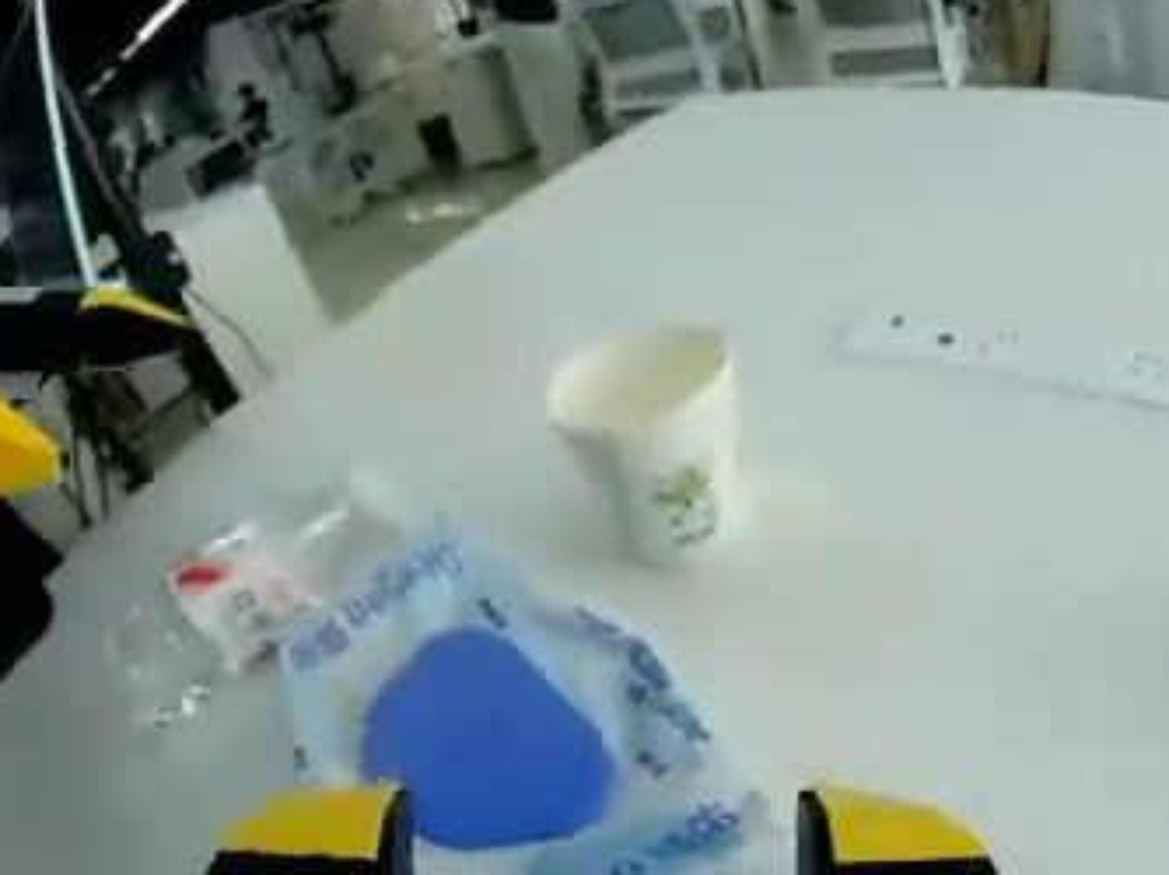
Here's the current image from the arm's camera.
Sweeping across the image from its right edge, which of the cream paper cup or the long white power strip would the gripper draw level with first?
the long white power strip

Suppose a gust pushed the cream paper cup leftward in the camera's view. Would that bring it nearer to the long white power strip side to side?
no

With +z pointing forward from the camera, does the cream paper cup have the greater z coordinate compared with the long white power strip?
no

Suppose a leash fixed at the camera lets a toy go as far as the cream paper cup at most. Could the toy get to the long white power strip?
no

